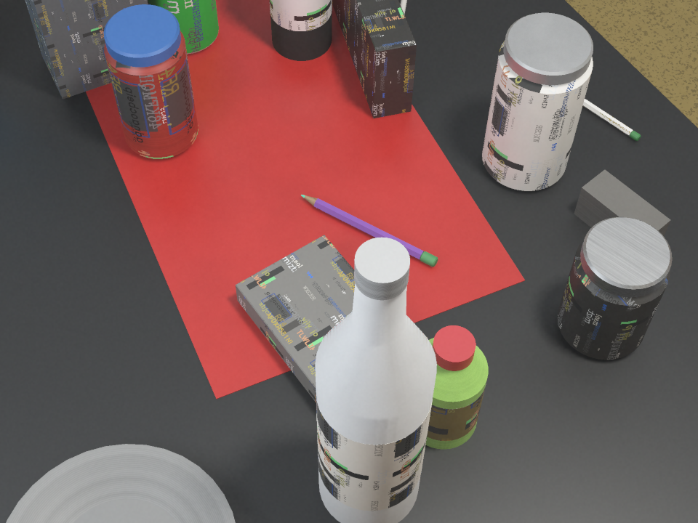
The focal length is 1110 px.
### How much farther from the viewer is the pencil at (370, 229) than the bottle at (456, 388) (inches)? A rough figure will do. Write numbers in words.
seven inches

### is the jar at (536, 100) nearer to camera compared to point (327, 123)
yes

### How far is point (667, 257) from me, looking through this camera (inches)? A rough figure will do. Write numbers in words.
thirty-three inches

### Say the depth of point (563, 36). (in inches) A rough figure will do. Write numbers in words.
thirty-six inches

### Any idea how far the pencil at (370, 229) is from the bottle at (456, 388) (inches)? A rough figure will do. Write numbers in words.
nine inches

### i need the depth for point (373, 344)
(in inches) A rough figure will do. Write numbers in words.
twenty-five inches

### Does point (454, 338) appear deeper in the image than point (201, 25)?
no

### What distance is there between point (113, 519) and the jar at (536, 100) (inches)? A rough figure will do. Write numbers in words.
eighteen inches

